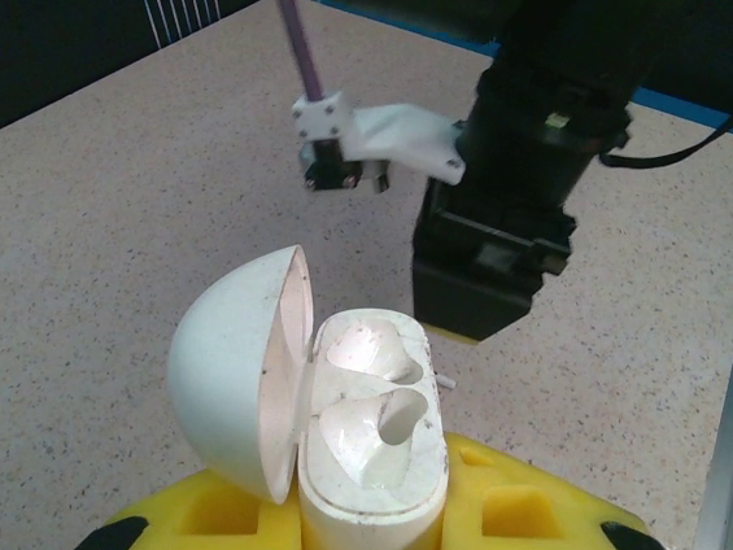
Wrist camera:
<question>Distance of the white charging case seen at (x=371, y=439) from the lens?
(A) 10.3cm
(B) 3.0cm
(C) 4.5cm
(D) 6.8cm</question>
<answer>(D)</answer>
<question>Distance of the spot at pixel (x=529, y=25) from the lens?
(A) 6.7cm
(B) 11.1cm
(C) 18.3cm</question>
<answer>(C)</answer>
<question>Distance of the lid seen at (x=238, y=374) from the lens?
(A) 3.7cm
(B) 6.2cm</question>
<answer>(B)</answer>
<question>Distance of the spot at pixel (x=253, y=27) from the lens?
(A) 21.3cm
(B) 69.9cm
(C) 38.6cm</question>
<answer>(B)</answer>
<question>Distance of the spot at pixel (x=557, y=424) from the lens?
(A) 33.3cm
(B) 18.3cm</question>
<answer>(A)</answer>
<question>Distance of the spot at pixel (x=666, y=126) from the lens?
(A) 56.8cm
(B) 99.7cm</question>
<answer>(A)</answer>
